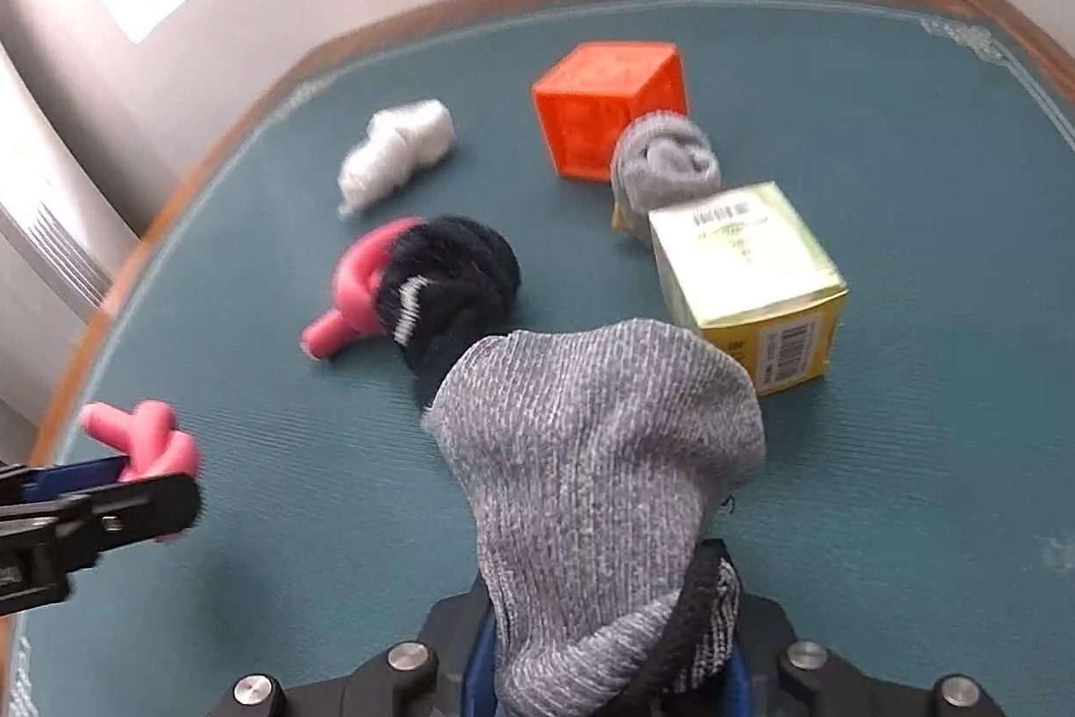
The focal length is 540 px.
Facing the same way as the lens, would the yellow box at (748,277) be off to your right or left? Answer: right
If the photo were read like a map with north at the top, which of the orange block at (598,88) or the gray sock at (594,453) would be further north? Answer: the orange block
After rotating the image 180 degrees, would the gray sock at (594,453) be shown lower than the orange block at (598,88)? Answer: no
